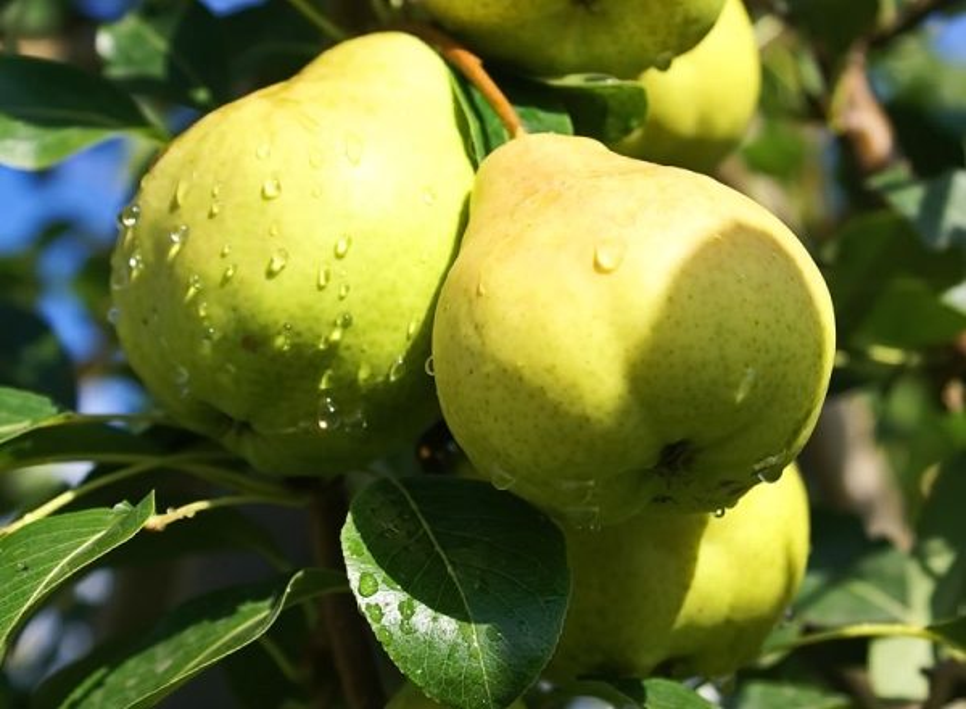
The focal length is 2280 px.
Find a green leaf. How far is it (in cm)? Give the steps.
Position in the image: (601, 105)
Opposite edges: (544, 84), (643, 116)
Size in the image = √((643 − 544)² + (116 − 84)²) = 104 px
Physical size ≈ 2.2 cm
Depth = focal length × physical size / size in the image = 2280 × 2.2 / 104 = 48.2 cm
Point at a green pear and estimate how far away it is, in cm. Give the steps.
Position in the image: (301, 258)
Opposite edges: (227, 445), (392, 33)
Size in the image = √((392 − 227)² + (445 − 33)²) = 444 px
Physical size ≈ 8.5 cm
Depth = focal length × physical size / size in the image = 2280 × 8.5 / 444 = 43.6 cm
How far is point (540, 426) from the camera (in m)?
0.401
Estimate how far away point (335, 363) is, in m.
0.437
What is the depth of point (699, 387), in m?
0.401
